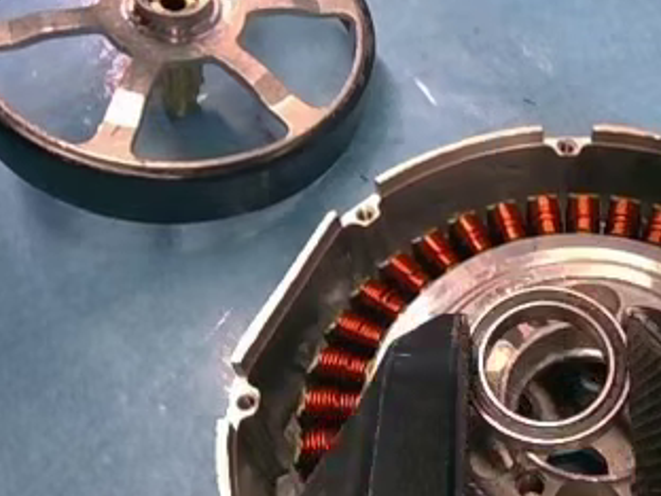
Q1. The spoked rotor at pixel x=162, y=66 — depth, in centimetres? Roughly is fine.
A1. 17 centimeters

Q2. Please compute the straight-line distance between the spot at x=115, y=32 and the spoked rotor at pixel x=162, y=66. Answer in centimetres. Roughly is fine.
A2. 1 centimeter

Q3. Work out how much farther the spot at x=115, y=32 lies from the camera than the spot at x=647, y=282 does. Answer in centimetres. Roughly is fine.
A3. 5 centimeters

Q4. Is the spot at x=147, y=378 set back farther from the camera than the spot at x=337, y=278?
A4. yes

Q5. Find out if the spot at x=221, y=90 is farther than 9.5 centimeters from the camera
A5. yes

